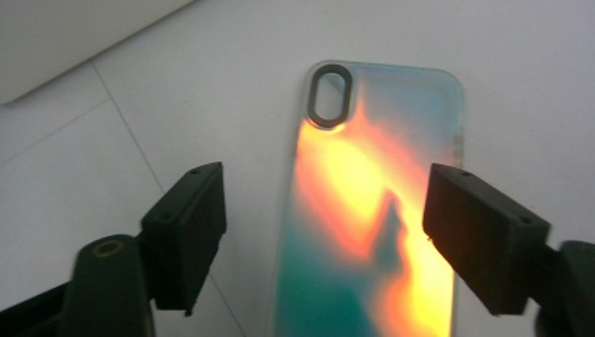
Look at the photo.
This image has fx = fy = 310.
**Find the depth of the spot at pixel (341, 211). In inches, please.**
5.5

**What distance separates the iridescent phone case at (372, 211) from the camera? In inches, please. Answer NOT_FOUND if you can't see it.**
5.5

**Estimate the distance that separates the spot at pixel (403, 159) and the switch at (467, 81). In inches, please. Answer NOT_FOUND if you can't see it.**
NOT_FOUND

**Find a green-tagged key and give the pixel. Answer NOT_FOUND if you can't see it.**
NOT_FOUND

